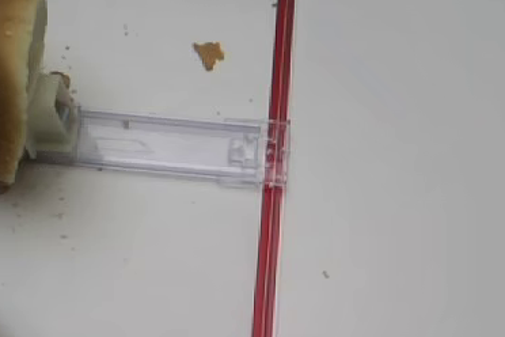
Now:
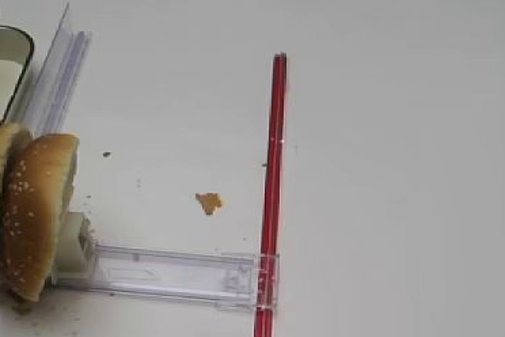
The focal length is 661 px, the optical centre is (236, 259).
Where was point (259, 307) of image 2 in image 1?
[267, 184]
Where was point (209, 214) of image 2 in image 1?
[209, 69]
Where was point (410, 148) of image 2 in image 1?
out of view
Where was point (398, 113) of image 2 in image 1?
out of view
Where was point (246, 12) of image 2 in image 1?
out of view
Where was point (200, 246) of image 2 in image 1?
[199, 110]
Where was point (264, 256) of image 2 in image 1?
[272, 122]
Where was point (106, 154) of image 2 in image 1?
out of view
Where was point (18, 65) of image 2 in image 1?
out of view
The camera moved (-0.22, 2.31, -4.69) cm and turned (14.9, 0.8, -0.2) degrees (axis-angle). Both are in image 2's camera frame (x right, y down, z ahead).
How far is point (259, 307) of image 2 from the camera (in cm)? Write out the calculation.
Match in image 1: (267, 184)
Lens distortion: small
Without the rotation = (267, 184) rotated by (-14.9, -0.8, 0.2) degrees = (258, 357)
Disparity in y = 357 - 307 = 50 px
Pixels from centre = 357 - 259 = 98 px
Depth = (focal length * move down - pixels from centre * move ahead) / disparity = (661 * 2.31 - 98 * (-4.69)) / 50 = (1526.91 - (-459.62)) / 50 = 1986.53 / 50 = 39.7 cm
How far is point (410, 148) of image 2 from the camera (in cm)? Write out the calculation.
Match in image 1: out of view, so can't triangulate
Estimated depth: about 48.7 cm
